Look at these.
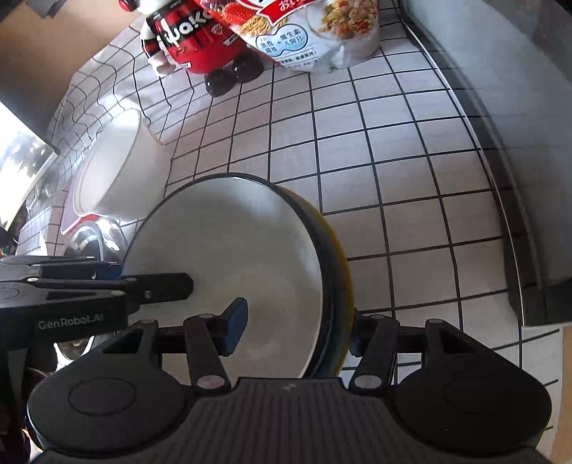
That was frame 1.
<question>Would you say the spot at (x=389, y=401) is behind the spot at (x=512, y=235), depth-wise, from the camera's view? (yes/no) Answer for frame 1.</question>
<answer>No.</answer>
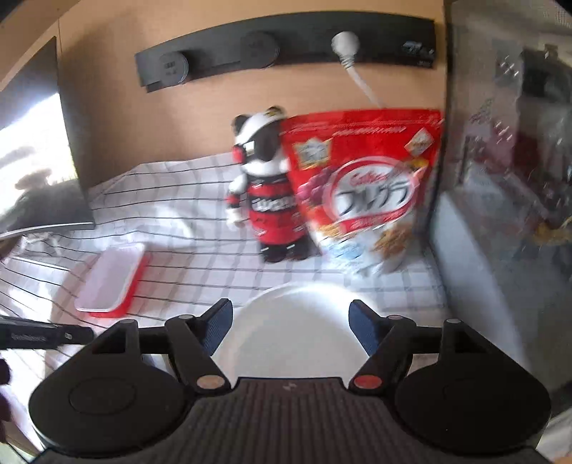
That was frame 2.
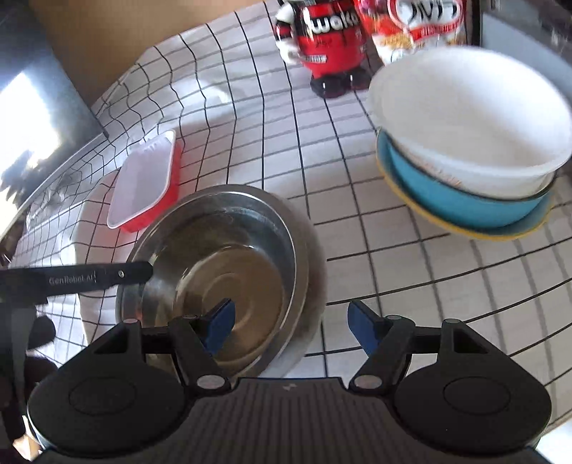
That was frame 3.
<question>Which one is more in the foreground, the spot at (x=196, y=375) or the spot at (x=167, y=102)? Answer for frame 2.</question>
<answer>Should be the spot at (x=196, y=375).</answer>
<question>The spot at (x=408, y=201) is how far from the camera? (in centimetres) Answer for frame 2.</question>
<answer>It's 34.9 cm away.</answer>
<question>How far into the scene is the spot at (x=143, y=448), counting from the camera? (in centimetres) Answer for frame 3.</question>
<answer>Its depth is about 3.2 cm.</answer>
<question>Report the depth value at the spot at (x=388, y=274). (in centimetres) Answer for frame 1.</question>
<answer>Around 17.8 cm.</answer>
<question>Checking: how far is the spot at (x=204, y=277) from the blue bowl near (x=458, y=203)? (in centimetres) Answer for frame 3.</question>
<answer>Roughly 19.2 cm in a straight line.</answer>
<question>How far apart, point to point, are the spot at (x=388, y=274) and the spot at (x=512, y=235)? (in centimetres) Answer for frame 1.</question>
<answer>Estimated: 9.4 cm.</answer>
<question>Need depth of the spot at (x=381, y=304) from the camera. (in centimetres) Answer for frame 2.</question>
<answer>The camera is 36.6 cm from the spot at (x=381, y=304).</answer>
